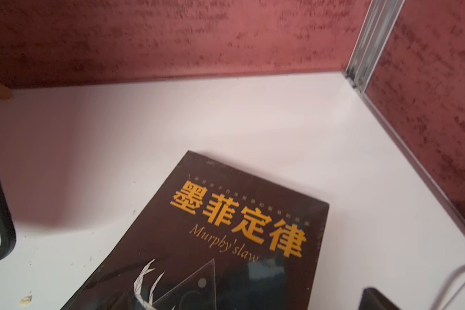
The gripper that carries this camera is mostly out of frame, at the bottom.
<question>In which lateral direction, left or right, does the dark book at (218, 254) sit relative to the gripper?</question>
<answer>left</answer>
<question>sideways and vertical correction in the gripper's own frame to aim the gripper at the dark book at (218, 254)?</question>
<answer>left by 0.7 inches; down by 1.9 inches</answer>
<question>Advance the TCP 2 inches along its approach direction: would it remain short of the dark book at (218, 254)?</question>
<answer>yes</answer>
